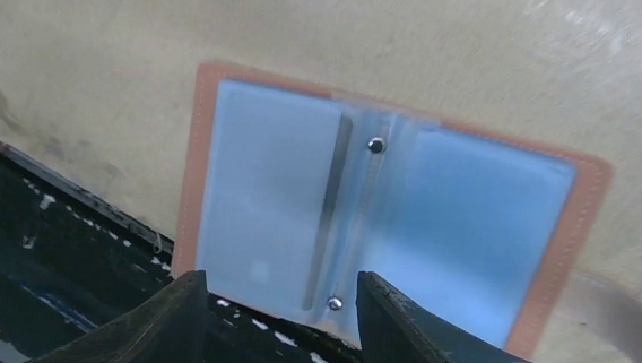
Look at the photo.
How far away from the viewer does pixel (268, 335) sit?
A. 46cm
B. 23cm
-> B.
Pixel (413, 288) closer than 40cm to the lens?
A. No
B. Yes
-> B.
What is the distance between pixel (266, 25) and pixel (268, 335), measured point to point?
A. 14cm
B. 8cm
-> A.
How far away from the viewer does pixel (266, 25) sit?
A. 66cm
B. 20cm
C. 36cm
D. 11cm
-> B.
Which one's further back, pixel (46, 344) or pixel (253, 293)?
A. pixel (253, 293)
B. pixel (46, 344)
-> B.
